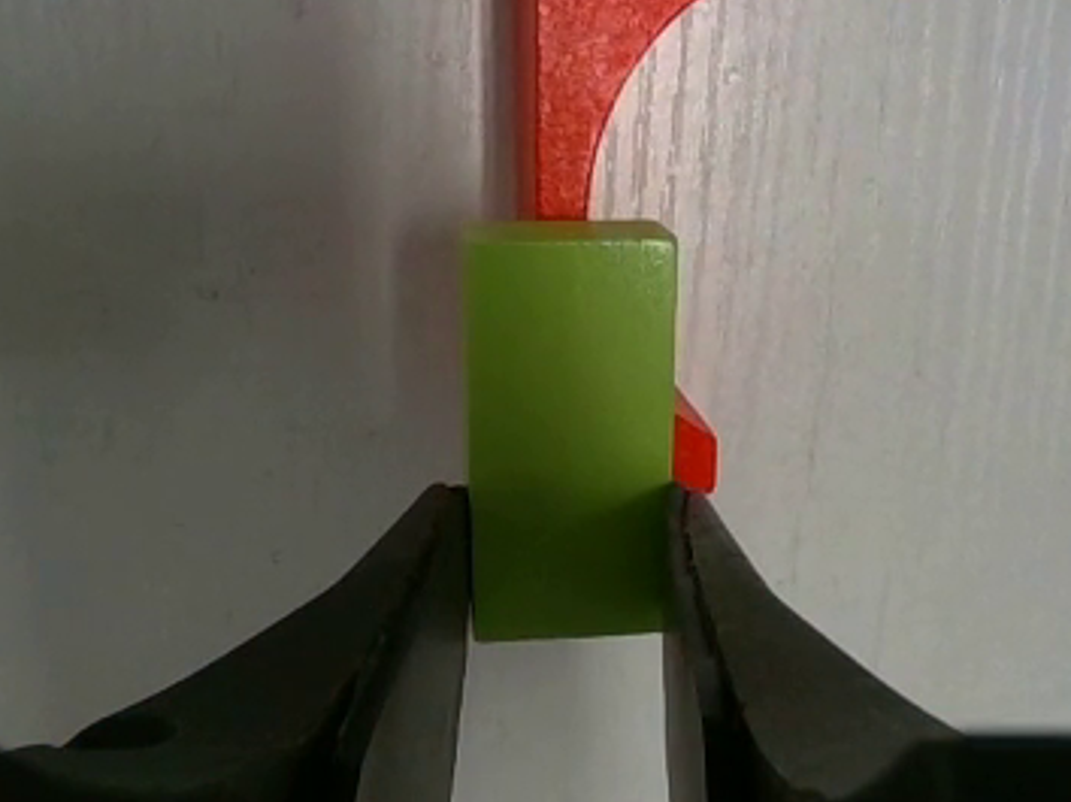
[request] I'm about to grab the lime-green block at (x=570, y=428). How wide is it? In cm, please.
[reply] That'd be about 2.4 cm.
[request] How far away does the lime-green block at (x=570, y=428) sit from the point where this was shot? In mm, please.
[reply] Somewhere near 141 mm.
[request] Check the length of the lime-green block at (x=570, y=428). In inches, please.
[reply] Approximately 2.0 in.
